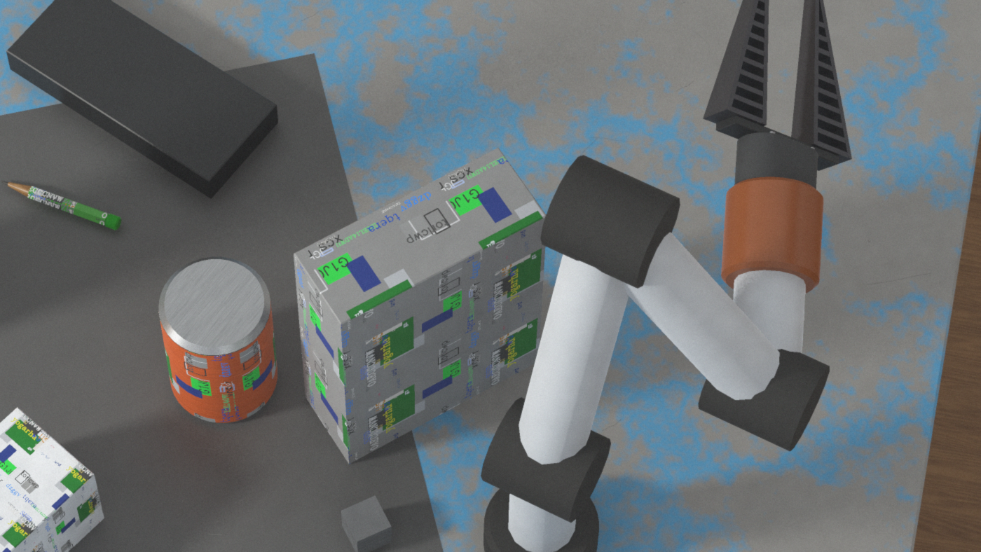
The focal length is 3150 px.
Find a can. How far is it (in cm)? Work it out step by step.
Pixel: (218, 339)
Endpoints: (165, 348), (273, 331)
Apparent size = sqrt((273 - 165)**2 + (348 - 331)**2) = 109 px
Physical size ~ 7.3 cm
Depth = focal length * physical size / apparent size = 3150 * 7.3 / 109 = 211.0 cm
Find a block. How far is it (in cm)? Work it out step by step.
Pixel: (366, 525)
Endpoints: (347, 535), (385, 516)
Apparent size = sqrt((385 - 347)**2 + (535 - 516)**2) = 42 px
Physical size ~ 2.9 cm
Depth = focal length * physical size / apparent size = 3150 * 2.9 / 42 = 217.5 cm
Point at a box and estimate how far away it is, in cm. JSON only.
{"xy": [421, 304], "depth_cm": 200.8}
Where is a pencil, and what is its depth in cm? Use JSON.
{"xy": [67, 205], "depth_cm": 223.0}
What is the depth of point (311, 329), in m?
2.050
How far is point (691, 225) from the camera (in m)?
2.241
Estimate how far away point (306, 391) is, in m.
2.158
